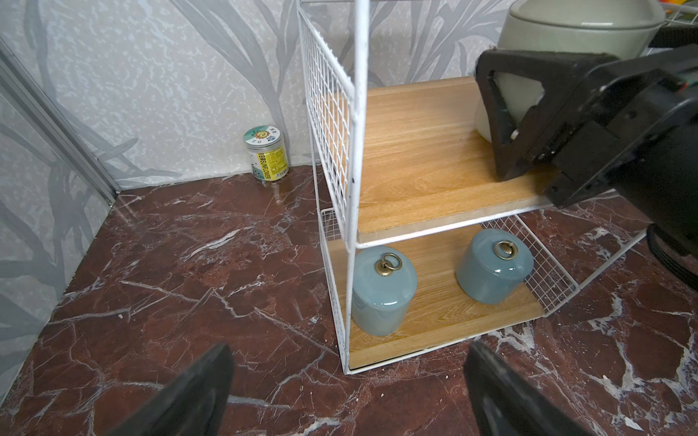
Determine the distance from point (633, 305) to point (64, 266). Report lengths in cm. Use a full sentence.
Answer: In the real scene, point (633, 305) and point (64, 266) are separated by 94.7cm, point to point.
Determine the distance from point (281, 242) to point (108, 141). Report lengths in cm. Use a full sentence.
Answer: In the real scene, point (281, 242) and point (108, 141) are separated by 40.7cm, point to point.
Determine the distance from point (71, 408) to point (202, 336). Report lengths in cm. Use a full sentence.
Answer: In the real scene, point (71, 408) and point (202, 336) are separated by 14.3cm, point to point.
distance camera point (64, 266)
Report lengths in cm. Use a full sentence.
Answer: Relative to the camera, point (64, 266) sits at a depth of 43.7cm.
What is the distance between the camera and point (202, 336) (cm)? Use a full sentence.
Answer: From the viewpoint of this photo, point (202, 336) is 33.6cm away.
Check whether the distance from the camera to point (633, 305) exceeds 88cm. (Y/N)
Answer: N
